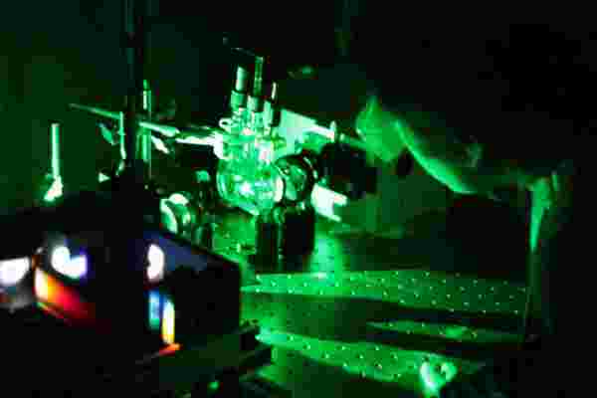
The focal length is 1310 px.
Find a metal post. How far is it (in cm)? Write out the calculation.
Location: (55, 150)
Edges: (54, 123), (56, 179)
Apparent size = sqrt((56 - 54)**2 + (179 - 123)**2) = 56 px
True size ~ 8.5 cm
Depth = focal length * true size / apparent size = 1310 * 8.5 / 56 = 198.8 cm
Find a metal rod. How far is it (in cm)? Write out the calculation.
Location: (140, 123)
Edges: (70, 103), (179, 132)
Apparent size = sqrt((179 - 70)**2 + (132 - 103)**2) = 113 px
True size ~ 17.0 cm
Depth = focal length * true size / apparent size = 1310 * 17.0 / 113 = 197.1 cm
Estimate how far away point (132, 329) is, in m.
1.411
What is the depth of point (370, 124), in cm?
161.6
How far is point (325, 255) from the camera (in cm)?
220.8
